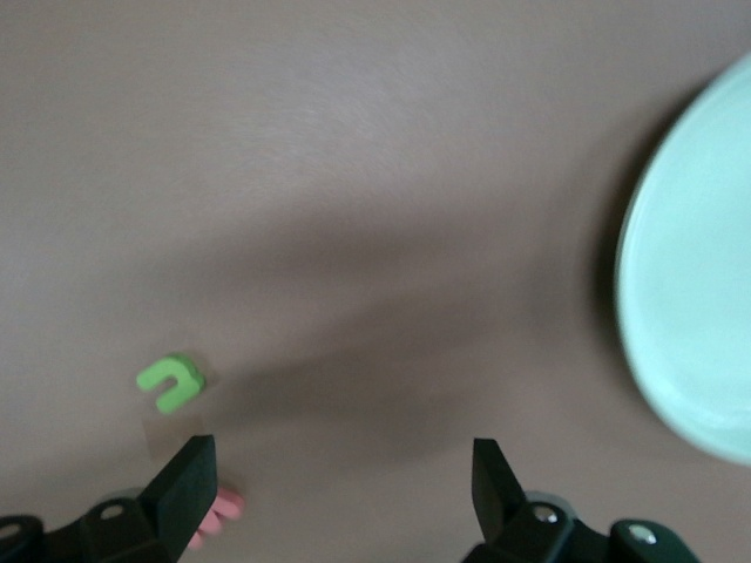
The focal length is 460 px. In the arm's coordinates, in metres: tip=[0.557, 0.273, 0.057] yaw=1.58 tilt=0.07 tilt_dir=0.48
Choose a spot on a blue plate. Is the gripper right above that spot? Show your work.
Blue plate: pixel (684, 252)
Spot straight below the gripper: (351, 380)
Offset right in the picture ~ 0.161 m
Offset up in the picture ~ 0.062 m
Picture right, in the arm's axes = (cos(yaw), sin(yaw)) = (cos(1.58), sin(1.58)) = (-0.009, 1.000)
Picture up, in the arm's axes = (-sin(yaw), cos(yaw)) = (-1.000, -0.009)
Move = offset right * picture right + offset up * picture up = 0.161 * (-0.009, 1.000) + 0.062 * (-1.000, -0.009) = (-0.063, 0.160) m
Goal = tip + move = (0.557, 0.273) + (-0.063, 0.160) = (0.494, 0.433) m
Length of the move = sqrt((-0.063)**2 + 0.160**2) = 0.172 m
Lined up (within 0.02 m)? 0.172 >= 0.02, so no
